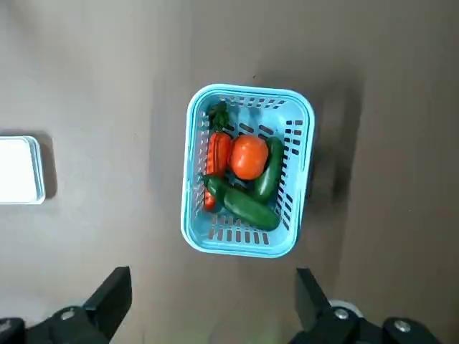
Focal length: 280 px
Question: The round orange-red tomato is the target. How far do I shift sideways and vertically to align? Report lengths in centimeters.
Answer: I'd say 4.1 centimetres to the right and 4.3 centimetres up.

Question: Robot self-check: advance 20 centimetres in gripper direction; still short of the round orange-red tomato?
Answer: Yes.

